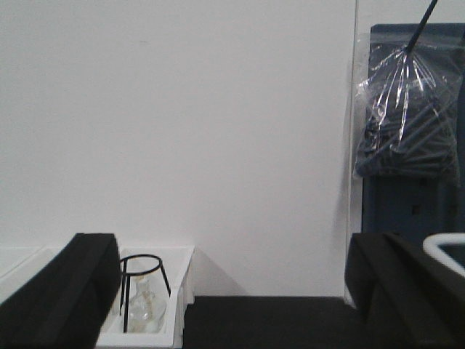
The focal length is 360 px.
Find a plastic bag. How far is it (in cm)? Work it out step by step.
Location: (409, 92)
Edges: (407, 176), (409, 53)
Size in the image = sqrt((409 - 407)^2 + (176 - 53)^2) = 123 px
Physical size ≈ 21.7 cm
Depth = focal length * physical size / size in the image = 360 * 21.7 / 123 = 63.5 cm
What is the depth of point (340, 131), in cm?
70.1
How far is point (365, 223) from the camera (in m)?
0.70
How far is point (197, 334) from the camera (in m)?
0.64
